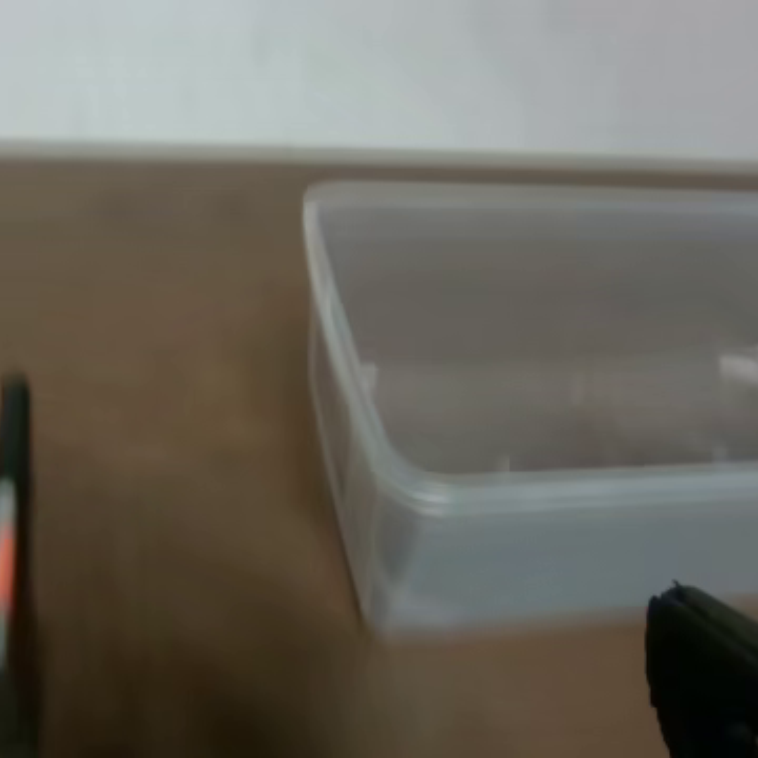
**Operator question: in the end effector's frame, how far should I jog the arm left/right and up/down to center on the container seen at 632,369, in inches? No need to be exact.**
right by 7 inches; down by 4 inches

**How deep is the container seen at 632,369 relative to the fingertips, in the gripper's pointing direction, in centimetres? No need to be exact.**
approximately 30 centimetres

